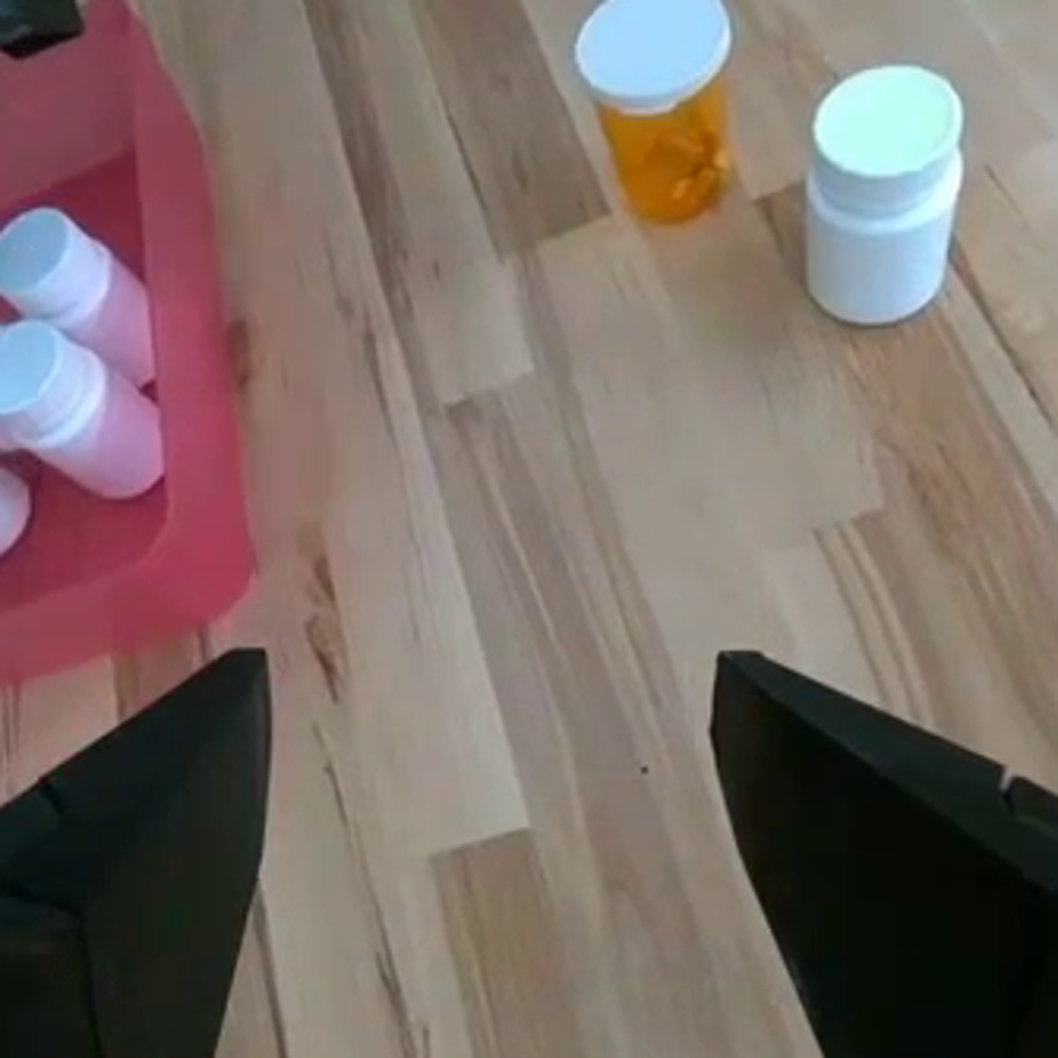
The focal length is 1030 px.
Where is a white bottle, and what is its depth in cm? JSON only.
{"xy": [885, 121], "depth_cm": 26.3}
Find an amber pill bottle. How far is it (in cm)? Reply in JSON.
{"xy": [655, 39], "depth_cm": 30.5}
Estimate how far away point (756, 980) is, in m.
0.264
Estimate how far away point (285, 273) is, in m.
0.409
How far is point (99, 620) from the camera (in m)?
0.334
